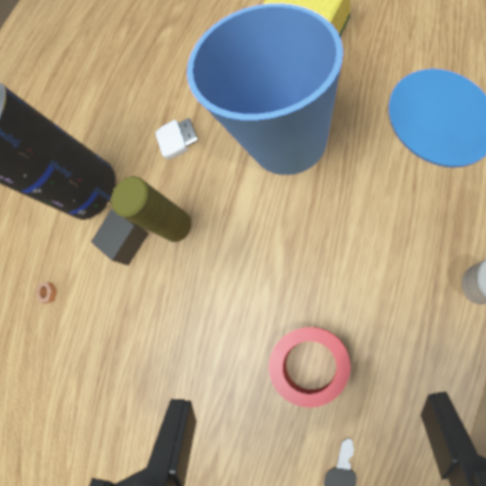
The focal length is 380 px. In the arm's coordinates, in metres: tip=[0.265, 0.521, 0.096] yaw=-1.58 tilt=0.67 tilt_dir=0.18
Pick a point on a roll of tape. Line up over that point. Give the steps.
Roll of tape: at (301, 392)
Where the gripper would land if lowered straight down: (323, 374)
Offset right in the image ≈ -0.013 m
Offset up in the image ≈ -0.008 m
Image right, in the arm's axes = (cos(yaw), sin(yaw)) = (cos(-1.58), sin(-1.58)) = (-0.009, -1.000)
Image up, in the arm's axes = (-sin(yaw), cos(yaw)) = (1.000, -0.009)
Move = offset right * image right + offset up * image up = -0.013 * (-0.009, -1.000) + (-0.008) * (1.000, -0.009) = (-0.008, 0.013) m
Target = tip + move = (0.265, 0.521) + (-0.008, 0.013) = (0.257, 0.534) m
Length of the move = sqrt((-0.008)^2 + 0.013^2) = 0.015 m
Already lined up (within 0.02 m)? 0.015 < 0.02, so yes
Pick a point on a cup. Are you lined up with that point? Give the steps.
Cup: at (270, 78)
Where the gripper would land if lowered straight down: (323, 374)
Offset right in the image ≈ -0.028 m
Offset up in the image ≈ 0.191 m
Image right, in the arm's axes = (cos(yaw), sin(yaw)) = (cos(-1.58), sin(-1.58)) = (-0.009, -1.000)
Image up, in the arm's axes = (-sin(yaw), cos(yaw)) = (1.000, -0.009)
Move = offset right * image right + offset up * image up = -0.028 * (-0.009, -1.000) + 0.191 * (1.000, -0.009) = (0.191, 0.026) m
Target = tip + move = (0.265, 0.521) + (0.191, 0.026) = (0.456, 0.547) m
Length of the move = sqrt(0.191^2 + 0.026^2) = 0.193 m
Lined up (within 0.02 m)? 0.193 >= 0.02, so no
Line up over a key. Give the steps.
Key: at (342, 472)
Where the gripper would land if lowered straight down: (323, 374)
Offset right in the image ≈ 0.013 m
Offset up in the image ≈ -0.066 m
Image right, in the arm's axes = (cos(yaw), sin(yaw)) = (cos(-1.58), sin(-1.58)) = (-0.009, -1.000)
Image up, in the arm's axes = (-sin(yaw), cos(yaw)) = (1.000, -0.009)
Move = offset right * image right + offset up * image up = 0.013 * (-0.009, -1.000) + (-0.066) * (1.000, -0.009) = (-0.066, -0.012) m
Target = tip + move = (0.265, 0.521) + (-0.066, -0.012) = (0.199, 0.509) m
Length of the move = sqrt((-0.066)^2 + (-0.012)^2) = 0.067 m
Already lined up (within 0.02 m)? 0.067 >= 0.02, so no
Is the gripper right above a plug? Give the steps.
Plug: at (176, 137)
Where the gripper would land if lowered straight down: (323, 374)
Offset right in the image ≈ -0.105 m
Offset up in the image ≈ 0.169 m
Image right, in the arm's axes = (cos(yaw), sin(yaw)) = (cos(-1.58), sin(-1.58)) = (-0.009, -1.000)
Image up, in the arm's axes = (-sin(yaw), cos(yaw)) = (1.000, -0.009)
Move = offset right * image right + offset up * image up = -0.105 * (-0.009, -1.000) + 0.169 * (1.000, -0.009) = (0.170, 0.103) m
Target = tip + move = (0.265, 0.521) + (0.170, 0.103) = (0.435, 0.624) m
Length of the move = sqrt(0.170^2 + 0.103^2) = 0.199 m
Lined up (within 0.02 m)? 0.199 >= 0.02, so no
